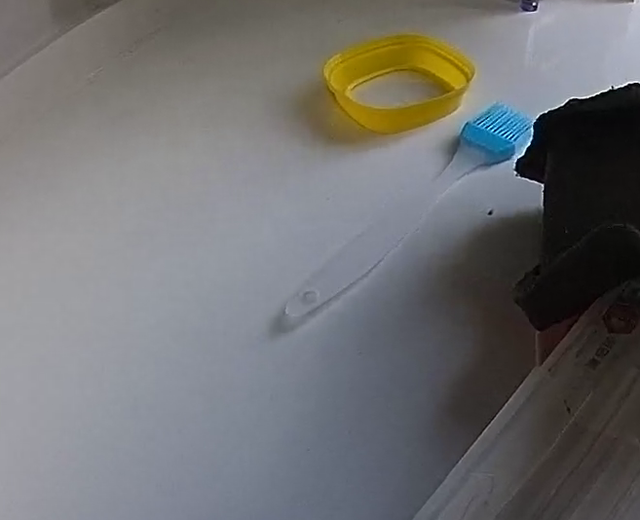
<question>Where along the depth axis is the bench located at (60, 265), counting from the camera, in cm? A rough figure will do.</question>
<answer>27</answer>
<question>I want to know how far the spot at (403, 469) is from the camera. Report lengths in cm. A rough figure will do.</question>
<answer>18</answer>
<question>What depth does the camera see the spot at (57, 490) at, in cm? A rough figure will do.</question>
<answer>19</answer>
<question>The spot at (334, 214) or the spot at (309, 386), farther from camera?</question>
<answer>spot at (334, 214)</answer>
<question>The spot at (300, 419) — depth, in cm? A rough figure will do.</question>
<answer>20</answer>
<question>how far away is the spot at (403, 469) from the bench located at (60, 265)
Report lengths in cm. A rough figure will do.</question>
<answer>19</answer>
